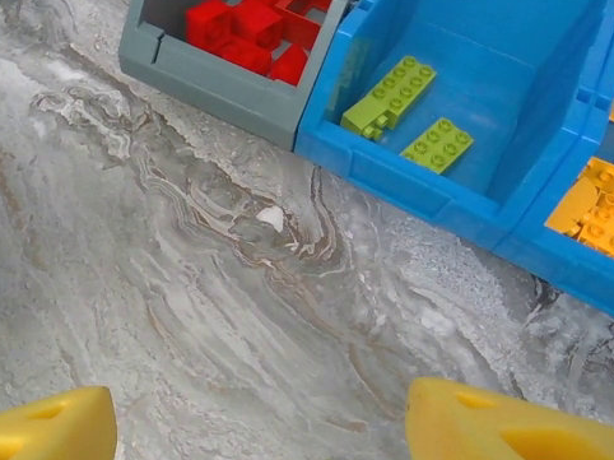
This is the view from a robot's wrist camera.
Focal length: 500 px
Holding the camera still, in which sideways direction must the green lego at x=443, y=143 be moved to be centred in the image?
Left.
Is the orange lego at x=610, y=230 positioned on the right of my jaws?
Yes.
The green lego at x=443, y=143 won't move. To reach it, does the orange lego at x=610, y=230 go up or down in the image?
Up.
